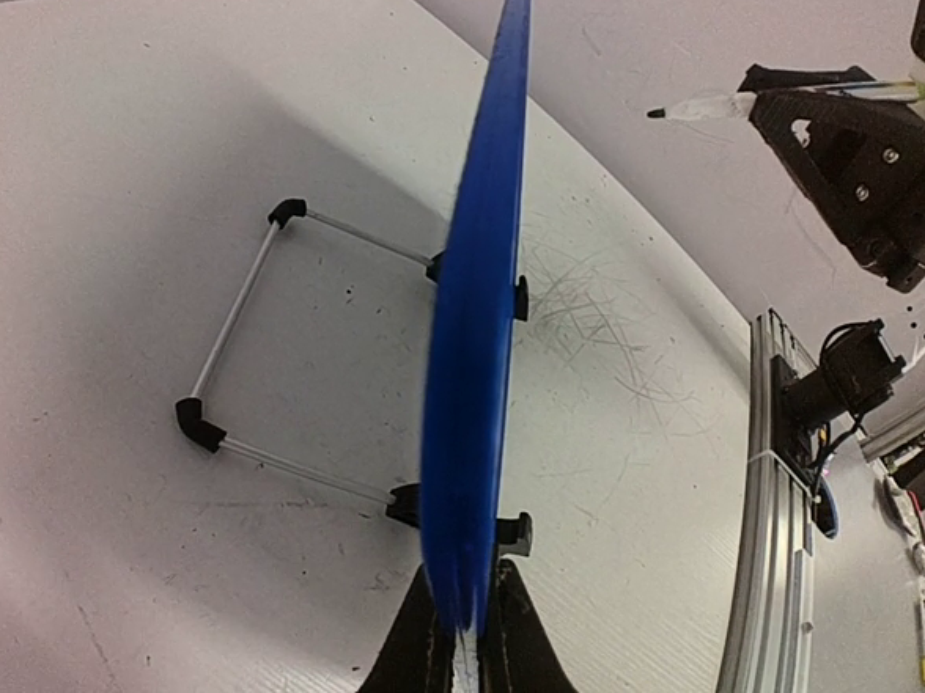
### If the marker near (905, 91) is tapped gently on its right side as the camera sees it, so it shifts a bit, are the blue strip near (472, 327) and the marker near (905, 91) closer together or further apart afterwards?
Closer together

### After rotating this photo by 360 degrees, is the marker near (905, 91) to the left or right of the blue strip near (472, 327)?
Right

